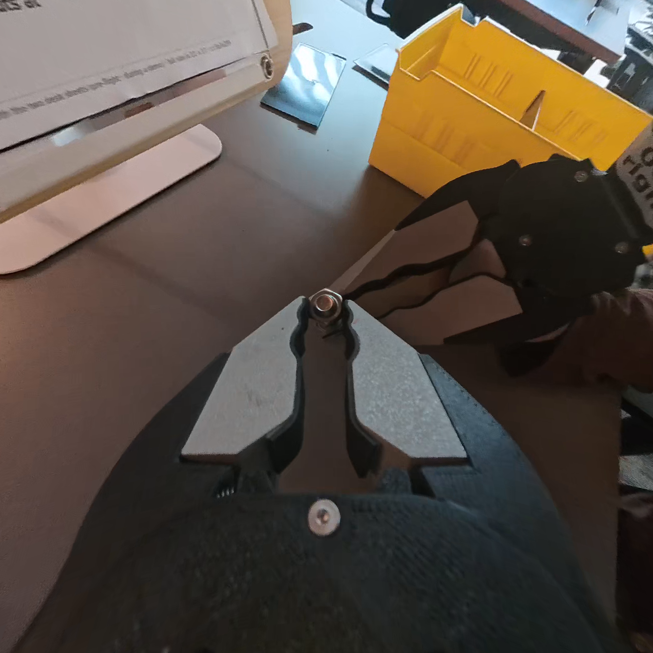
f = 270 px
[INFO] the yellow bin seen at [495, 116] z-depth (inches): 9.0
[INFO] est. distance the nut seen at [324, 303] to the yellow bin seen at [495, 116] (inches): 9.4
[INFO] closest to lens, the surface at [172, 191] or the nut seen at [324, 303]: nut seen at [324, 303]
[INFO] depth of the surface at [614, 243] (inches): 5.1
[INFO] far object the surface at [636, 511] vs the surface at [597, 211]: surface at [636, 511]
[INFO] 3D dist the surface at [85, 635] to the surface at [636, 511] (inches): 19.1
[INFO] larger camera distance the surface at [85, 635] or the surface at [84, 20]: surface at [84, 20]
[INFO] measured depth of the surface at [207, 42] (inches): 6.7
